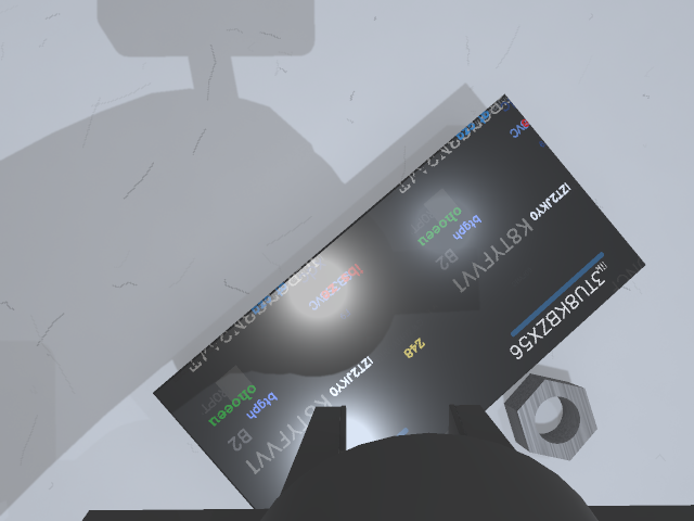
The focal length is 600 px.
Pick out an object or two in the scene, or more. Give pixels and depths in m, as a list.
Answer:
- nut [569, 423]: 0.270 m
- box [409, 307]: 0.224 m

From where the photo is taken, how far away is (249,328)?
0.22 metres

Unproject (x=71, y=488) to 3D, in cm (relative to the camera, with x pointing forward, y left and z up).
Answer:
(25.8, 11.9, -9.8)

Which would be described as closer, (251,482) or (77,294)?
(251,482)

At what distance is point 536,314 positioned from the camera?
0.749 ft

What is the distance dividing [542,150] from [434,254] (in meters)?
0.06

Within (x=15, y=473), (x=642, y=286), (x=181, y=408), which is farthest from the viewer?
(x=642, y=286)

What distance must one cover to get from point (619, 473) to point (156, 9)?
30.0 centimetres

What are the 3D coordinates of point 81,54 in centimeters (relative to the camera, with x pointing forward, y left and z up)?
(26.4, 11.7, 9.1)

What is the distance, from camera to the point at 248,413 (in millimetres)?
218

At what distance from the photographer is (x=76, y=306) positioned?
10.26 inches

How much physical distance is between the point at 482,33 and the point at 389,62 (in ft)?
0.15

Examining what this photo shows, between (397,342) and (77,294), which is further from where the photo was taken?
(77,294)

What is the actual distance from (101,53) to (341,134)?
4.39 inches

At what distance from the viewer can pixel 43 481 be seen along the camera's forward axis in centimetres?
25.7

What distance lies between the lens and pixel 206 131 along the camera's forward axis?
268mm

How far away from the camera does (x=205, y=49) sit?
26.9 centimetres

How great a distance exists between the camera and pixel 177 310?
264 millimetres
